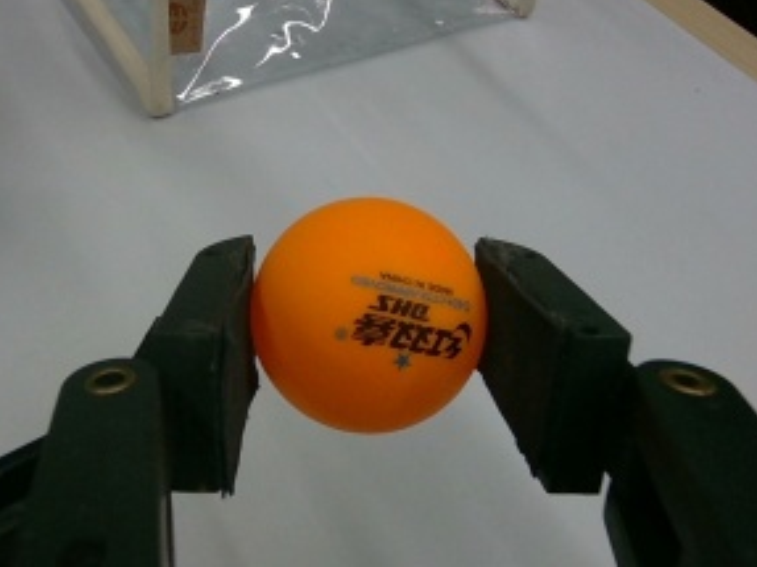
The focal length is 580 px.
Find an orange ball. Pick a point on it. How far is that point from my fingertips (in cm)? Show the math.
Where the fingertips would meet: pixel (363, 283), depth ≈ 11.2 cm
Orange ball: pixel (367, 304), depth ≈ 6.8 cm
Ahead = object depth - fingertip depth = 6.8 - 11.2 = -4.4 cm
Right of the fingertips ≈ -0.3 cm
Down from the fingertips ≈ 0.0 cm
Straight-line distance = sqrt(ahead^2 + right^2 + down^2) = sqrt((-4.4)^2 + (-0.3)^2 + 0.0^2) = 4.4 cm
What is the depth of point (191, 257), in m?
0.23
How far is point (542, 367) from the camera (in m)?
0.07
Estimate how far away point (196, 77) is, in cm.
28.4
